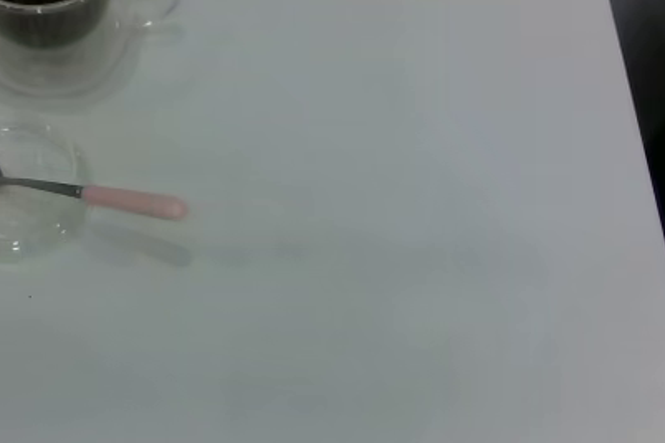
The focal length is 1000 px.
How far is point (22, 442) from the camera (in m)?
0.481
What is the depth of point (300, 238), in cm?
54.1
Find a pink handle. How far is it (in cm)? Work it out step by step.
Pixel: (161, 205)
Edge pixels: (83, 193), (187, 210)
Size in the image = √((187 - 83)² + (210 - 193)²) = 105 px
Physical size ≈ 5.8 cm
Depth = focal length · physical size / size in the image = 1000 · 5.8 / 105 = 55.2 cm
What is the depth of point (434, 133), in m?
0.578
